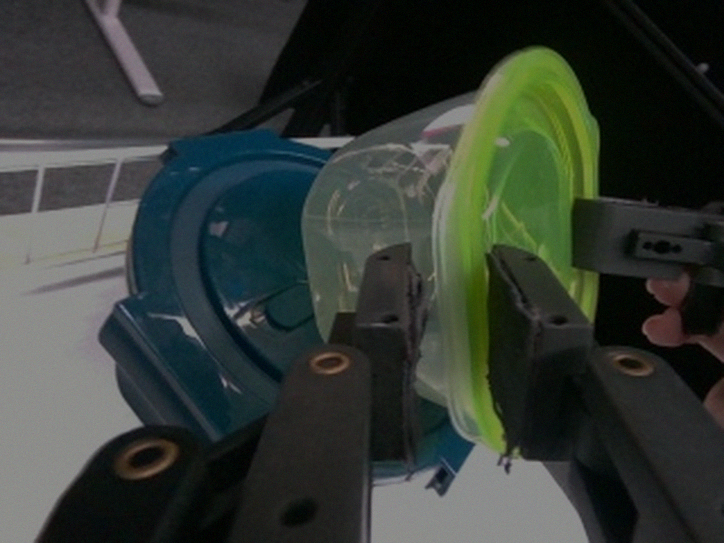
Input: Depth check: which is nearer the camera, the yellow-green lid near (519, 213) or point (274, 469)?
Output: point (274, 469)
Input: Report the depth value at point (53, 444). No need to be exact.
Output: roughly 7 in
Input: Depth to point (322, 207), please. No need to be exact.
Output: roughly 7 in
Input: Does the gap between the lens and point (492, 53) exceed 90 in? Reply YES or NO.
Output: NO
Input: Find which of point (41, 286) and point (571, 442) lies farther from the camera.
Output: point (41, 286)
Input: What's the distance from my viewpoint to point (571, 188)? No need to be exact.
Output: roughly 7 in
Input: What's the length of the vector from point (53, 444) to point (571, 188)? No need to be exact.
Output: roughly 8 in
